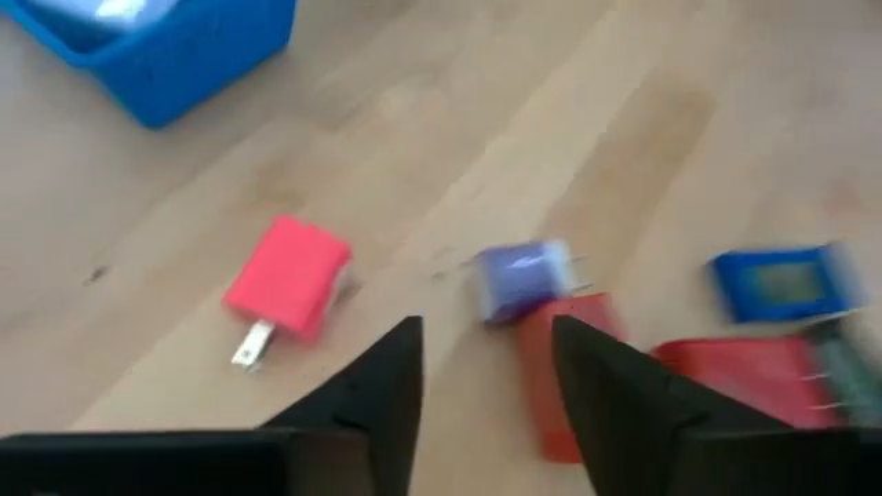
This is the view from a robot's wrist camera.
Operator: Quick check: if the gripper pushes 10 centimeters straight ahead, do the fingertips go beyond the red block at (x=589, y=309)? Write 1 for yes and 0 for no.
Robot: 1
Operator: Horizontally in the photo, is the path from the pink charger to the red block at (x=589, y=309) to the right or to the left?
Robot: right
